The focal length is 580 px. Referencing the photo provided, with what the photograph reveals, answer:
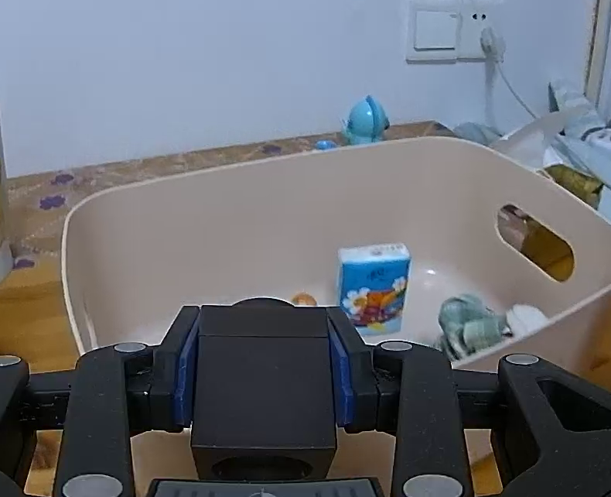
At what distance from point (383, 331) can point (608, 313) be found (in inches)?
6.62

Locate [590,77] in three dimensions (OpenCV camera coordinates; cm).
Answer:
(50.8, -28.6, 89.7)

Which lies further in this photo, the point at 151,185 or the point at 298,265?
the point at 298,265

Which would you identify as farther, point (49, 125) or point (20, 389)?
point (49, 125)

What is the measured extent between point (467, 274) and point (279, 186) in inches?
6.71

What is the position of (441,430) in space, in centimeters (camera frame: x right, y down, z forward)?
(1.9, 2.6, 7.8)

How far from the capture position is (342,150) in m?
0.396

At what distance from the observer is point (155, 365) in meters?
0.108

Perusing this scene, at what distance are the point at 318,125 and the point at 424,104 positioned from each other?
168 millimetres

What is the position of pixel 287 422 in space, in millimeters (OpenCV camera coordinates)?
(-3, 34, 110)

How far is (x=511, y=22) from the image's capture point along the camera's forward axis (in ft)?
2.565

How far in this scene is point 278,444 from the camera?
10.7 cm

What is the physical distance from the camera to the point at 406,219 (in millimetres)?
446

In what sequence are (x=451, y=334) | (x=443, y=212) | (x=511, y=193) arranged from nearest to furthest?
(x=451, y=334) → (x=511, y=193) → (x=443, y=212)

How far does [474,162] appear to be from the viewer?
416 millimetres

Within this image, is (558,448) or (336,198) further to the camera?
(336,198)

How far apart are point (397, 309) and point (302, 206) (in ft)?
0.320

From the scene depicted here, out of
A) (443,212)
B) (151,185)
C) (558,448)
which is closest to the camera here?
(558,448)

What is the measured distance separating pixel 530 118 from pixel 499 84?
0.103 metres

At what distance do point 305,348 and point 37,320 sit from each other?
351mm

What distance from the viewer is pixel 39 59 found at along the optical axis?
55.6 cm

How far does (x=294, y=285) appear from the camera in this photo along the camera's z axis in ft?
1.409

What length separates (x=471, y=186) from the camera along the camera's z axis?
425 millimetres
